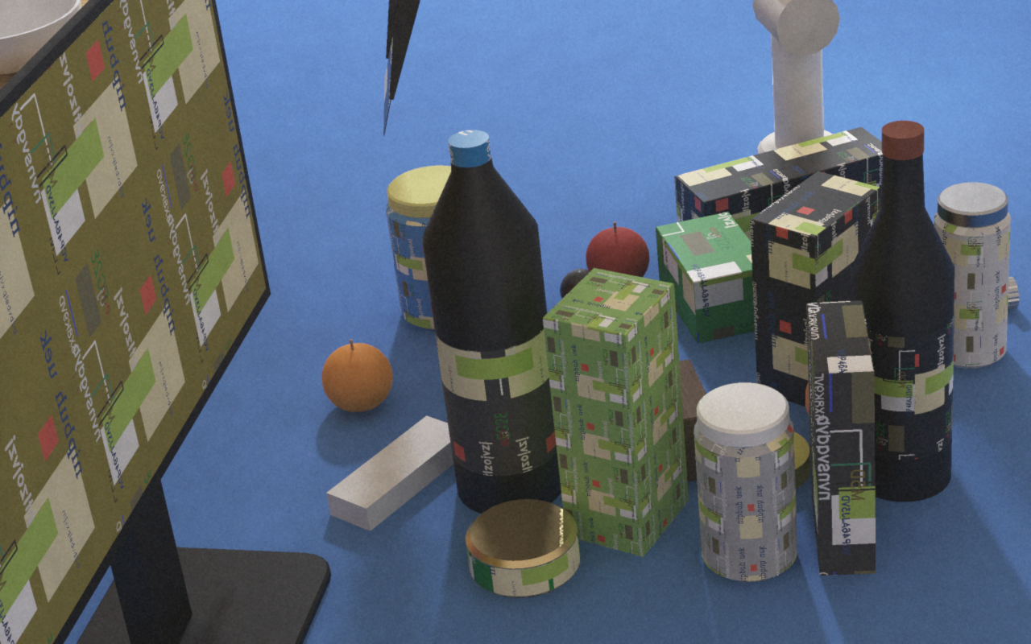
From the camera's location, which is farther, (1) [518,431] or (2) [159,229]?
(1) [518,431]

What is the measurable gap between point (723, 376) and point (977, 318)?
0.723ft

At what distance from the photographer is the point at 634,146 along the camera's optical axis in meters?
2.103

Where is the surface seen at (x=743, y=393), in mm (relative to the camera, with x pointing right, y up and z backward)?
(165, -52, -1419)

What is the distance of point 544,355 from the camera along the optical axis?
1.501m

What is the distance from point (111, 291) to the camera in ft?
4.236

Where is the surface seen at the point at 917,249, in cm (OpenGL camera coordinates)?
(29.2, 5.2, -141.6)

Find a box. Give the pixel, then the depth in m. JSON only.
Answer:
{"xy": [709, 274], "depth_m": 1.720}

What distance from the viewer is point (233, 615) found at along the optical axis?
4.791ft

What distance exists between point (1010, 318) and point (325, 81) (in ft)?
3.109

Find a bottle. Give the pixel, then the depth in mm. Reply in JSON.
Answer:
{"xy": [490, 332], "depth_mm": 1462}

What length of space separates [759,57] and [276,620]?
1083mm

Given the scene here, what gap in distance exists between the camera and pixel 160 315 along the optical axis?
4.502 ft

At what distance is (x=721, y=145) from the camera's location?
6.841ft

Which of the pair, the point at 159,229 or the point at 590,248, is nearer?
the point at 159,229

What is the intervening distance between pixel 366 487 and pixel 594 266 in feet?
1.212

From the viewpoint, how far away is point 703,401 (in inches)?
55.72

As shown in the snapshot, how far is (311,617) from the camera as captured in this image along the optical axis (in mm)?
1455

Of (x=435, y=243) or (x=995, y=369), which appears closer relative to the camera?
(x=435, y=243)
